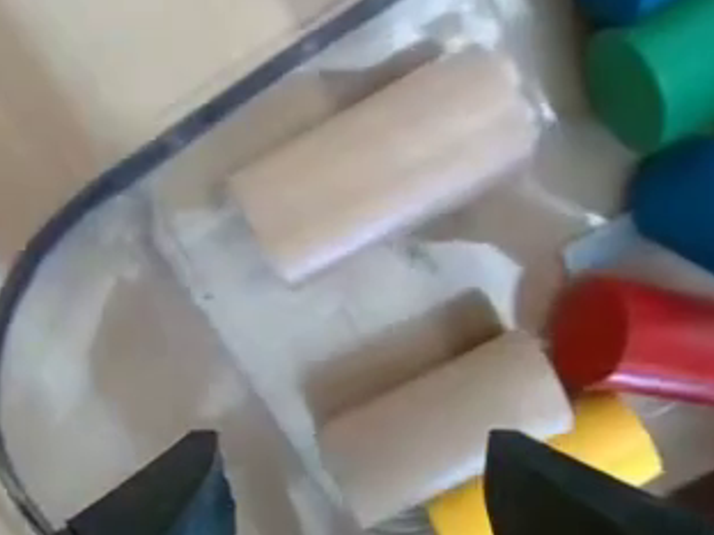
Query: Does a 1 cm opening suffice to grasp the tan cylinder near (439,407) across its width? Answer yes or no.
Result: No
